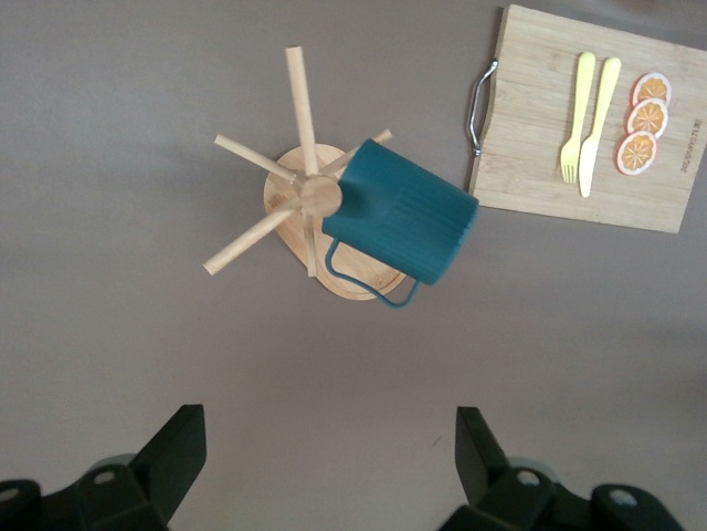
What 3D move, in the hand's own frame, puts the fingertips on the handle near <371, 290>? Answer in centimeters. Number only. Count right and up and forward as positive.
[+2.8, +0.6, +36.3]
